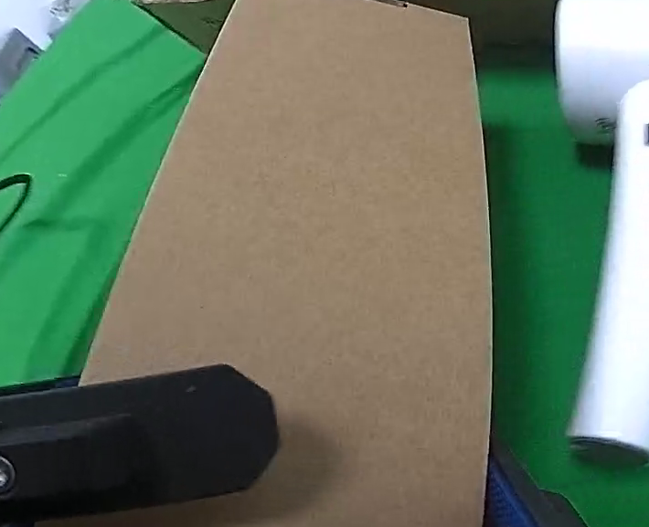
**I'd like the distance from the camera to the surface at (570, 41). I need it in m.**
0.164m

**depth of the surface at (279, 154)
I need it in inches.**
5.4in

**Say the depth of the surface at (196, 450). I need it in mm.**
78mm

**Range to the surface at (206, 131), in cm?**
13.8cm

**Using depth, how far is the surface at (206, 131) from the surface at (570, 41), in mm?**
121mm

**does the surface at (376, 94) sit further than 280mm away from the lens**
No

